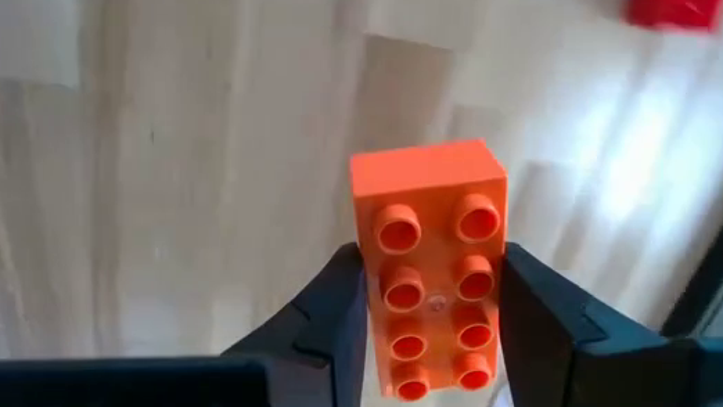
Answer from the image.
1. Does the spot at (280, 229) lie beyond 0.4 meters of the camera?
No
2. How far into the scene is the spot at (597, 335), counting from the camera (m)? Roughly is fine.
About 0.06 meters
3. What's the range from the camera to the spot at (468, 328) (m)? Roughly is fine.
About 0.11 meters
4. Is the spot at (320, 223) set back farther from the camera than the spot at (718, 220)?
No
